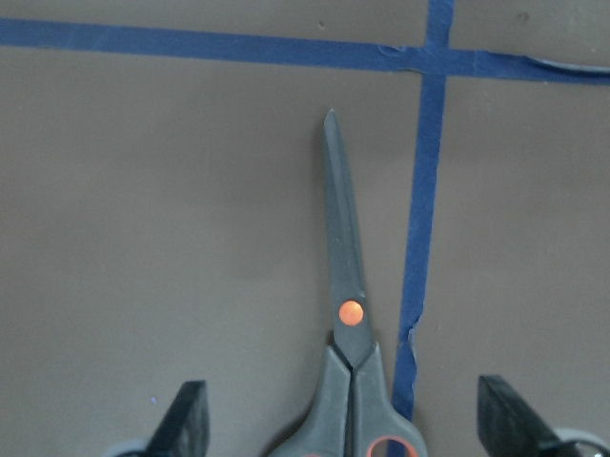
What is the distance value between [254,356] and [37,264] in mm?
97

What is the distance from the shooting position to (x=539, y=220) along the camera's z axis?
18.4cm

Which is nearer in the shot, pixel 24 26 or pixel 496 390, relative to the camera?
pixel 496 390

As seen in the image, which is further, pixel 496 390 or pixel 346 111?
pixel 346 111

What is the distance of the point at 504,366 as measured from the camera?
194 mm

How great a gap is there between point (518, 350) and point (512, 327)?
11mm

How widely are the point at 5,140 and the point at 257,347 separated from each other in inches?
5.14

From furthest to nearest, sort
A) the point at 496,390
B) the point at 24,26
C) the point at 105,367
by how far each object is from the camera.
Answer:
the point at 105,367 > the point at 24,26 > the point at 496,390

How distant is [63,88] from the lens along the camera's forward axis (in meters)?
0.170

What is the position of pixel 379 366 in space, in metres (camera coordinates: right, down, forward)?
(0.031, 0.057, 0.185)

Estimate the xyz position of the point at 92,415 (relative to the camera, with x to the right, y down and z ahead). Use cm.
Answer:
(-9.3, 8.1, 19.3)

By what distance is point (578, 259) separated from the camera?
18.7 centimetres

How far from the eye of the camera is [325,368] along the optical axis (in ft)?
0.611

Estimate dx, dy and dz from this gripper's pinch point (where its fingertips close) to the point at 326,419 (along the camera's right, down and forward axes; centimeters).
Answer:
(-0.4, 2.3, 2.7)

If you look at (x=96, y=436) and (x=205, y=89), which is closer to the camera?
(x=205, y=89)

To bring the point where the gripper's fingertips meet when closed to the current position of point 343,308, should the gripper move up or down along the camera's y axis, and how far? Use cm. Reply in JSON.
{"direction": "up", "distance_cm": 2.5}

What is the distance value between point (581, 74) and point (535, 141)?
0.102ft

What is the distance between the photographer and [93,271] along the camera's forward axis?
0.182 meters

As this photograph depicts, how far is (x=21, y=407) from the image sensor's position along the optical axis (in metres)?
0.191

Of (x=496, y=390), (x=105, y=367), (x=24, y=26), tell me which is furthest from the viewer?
(x=105, y=367)

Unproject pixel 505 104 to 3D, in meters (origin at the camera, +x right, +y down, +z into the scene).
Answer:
(0.079, -0.050, 0.176)

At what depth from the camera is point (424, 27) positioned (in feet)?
0.560

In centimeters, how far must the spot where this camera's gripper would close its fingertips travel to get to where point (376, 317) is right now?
4.0

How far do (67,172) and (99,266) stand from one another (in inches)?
1.55

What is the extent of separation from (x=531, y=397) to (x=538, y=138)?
114mm

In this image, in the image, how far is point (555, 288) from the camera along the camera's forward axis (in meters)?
0.189

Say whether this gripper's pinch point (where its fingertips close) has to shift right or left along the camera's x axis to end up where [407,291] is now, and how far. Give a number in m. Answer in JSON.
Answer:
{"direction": "right", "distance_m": 0.031}
